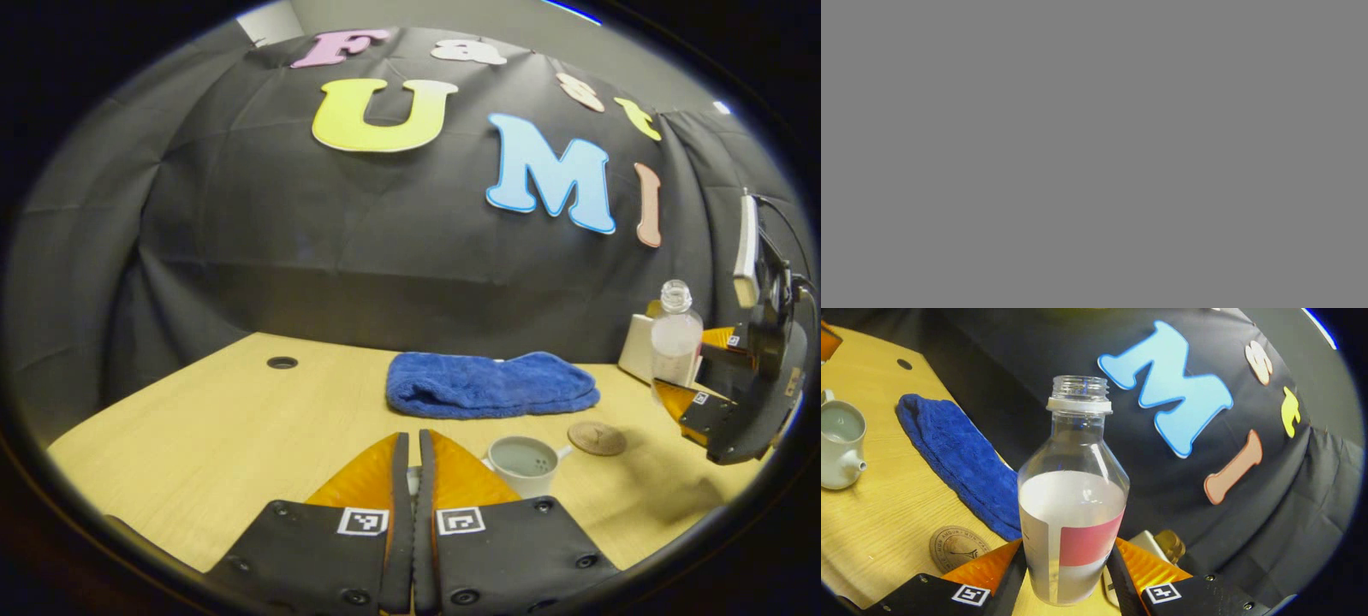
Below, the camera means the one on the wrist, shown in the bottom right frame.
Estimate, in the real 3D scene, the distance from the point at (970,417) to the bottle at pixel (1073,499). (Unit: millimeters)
525 millimeters

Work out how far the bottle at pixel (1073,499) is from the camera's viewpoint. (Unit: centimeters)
7.7 centimeters

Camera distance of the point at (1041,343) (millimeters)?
431 millimeters

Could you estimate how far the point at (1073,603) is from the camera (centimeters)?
12.5 centimeters

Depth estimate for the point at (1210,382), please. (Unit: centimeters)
49.5 centimeters

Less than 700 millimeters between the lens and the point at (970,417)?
yes

